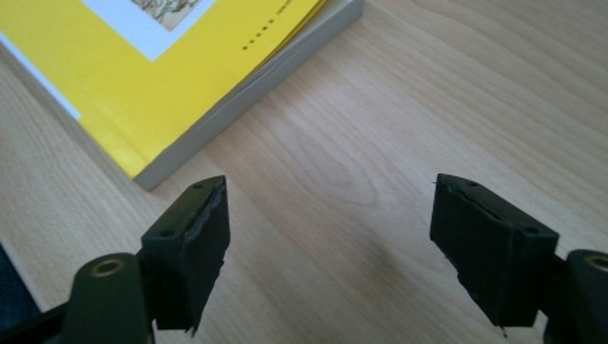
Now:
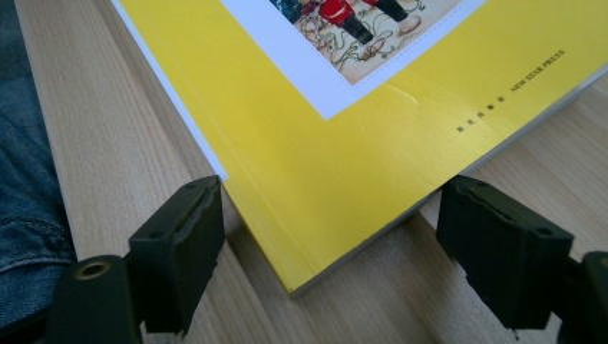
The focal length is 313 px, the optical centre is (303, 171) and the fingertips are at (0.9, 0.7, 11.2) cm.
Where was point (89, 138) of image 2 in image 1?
out of view
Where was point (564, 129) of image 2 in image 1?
[358, 46]
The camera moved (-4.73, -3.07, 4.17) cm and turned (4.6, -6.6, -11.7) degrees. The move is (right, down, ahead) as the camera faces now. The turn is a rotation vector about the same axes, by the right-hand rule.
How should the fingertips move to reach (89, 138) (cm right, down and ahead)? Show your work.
Same point in image 1: out of view, so can't triangulate
Estimated depth ≈ 12.3 cm
Right of the camera = (x - centre x) · depth / focal length = (89 - 303) · 12.3 / 313 = -8.4 cm
Down from the camera = (y - centre y) · depth / focal length = (138 - 171) · 12.3 / 313 = -1.3 cm
From the fingertips = (right, down, depth) - fingertips = (-8.4, -1.3, 12.3) - (0.9, 0.7, 11.2) = (-9.3, -2.0, 1.1) cm
Would the fingertips close on that exact spot? no
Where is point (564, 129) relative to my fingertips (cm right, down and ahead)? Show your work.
Same point in image 1: (358, 46)
Lens distortion: small
With the camera's turn undone = (358, 46) rotated by (-4.6, 6.6, 11.7) degrees = (416, 88)
Shift in x = 416 - 564 = -148 px
Pixels from centre = 416 - 303 = 113 px
Depth = (focal length · move right - pixels from centre · move ahead) / shift = (313 · (-4.73) - 113 · 4.17) / (-148) = (-1480.49 - 471.21) / (-148) = -1951.7 / (-148) = 13.2 cm
Right of the camera = (x - centre x) · depth / focal length = (564 - 303) · 13.2 / 313 = 11.0 cm
Down from the camera = (y - centre y) · depth / focal length = (129 - 171) · 13.2 / 313 = -1.8 cm
From the fingertips = (right, down, depth) - fingertips = (11.0, -1.8, 13.2) - (0.9, 0.7, 11.2) = (10.1, -2.5, 2.0) cm
Would the fingertips close on that exact spot? no
